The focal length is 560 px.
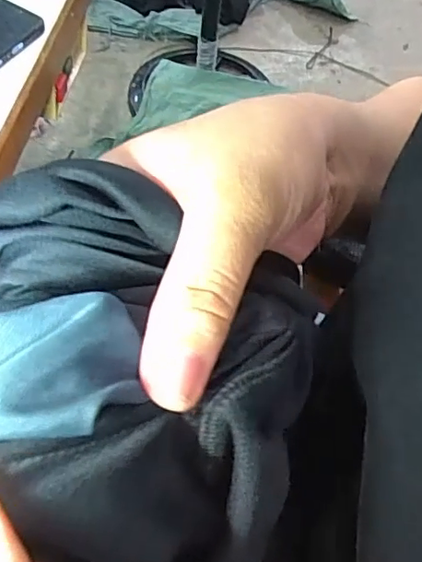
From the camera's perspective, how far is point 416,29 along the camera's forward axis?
69.54 inches

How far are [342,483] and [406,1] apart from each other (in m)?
1.970

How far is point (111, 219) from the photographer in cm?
16.7

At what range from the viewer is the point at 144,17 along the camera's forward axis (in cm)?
159.7

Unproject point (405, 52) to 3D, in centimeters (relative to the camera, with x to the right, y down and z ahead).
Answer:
(60.8, -71.2, 169.3)

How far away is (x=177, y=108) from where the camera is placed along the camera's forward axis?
1337mm

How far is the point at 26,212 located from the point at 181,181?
0.162 feet

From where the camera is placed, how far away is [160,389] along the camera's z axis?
0.473ft

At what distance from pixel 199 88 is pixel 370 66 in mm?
605

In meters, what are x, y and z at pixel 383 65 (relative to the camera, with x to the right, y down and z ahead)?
(0.526, -0.655, 1.653)

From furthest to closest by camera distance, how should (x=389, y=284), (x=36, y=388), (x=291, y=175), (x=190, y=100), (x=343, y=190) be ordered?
(x=190, y=100)
(x=343, y=190)
(x=389, y=284)
(x=291, y=175)
(x=36, y=388)

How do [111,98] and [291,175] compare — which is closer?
[291,175]

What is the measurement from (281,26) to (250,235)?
172.6cm

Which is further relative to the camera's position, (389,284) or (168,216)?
(389,284)

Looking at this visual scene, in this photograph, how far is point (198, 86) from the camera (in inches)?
54.09

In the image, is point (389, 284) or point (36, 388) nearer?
point (36, 388)

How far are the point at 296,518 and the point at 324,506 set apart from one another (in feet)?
0.043

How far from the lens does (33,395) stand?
0.124 meters

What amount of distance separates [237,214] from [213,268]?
0.018 m

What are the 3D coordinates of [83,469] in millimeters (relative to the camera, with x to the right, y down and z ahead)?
(-30, 43, 133)

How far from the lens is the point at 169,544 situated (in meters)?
0.146

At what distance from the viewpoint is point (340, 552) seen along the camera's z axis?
235 mm

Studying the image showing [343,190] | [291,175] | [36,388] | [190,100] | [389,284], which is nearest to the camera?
[36,388]
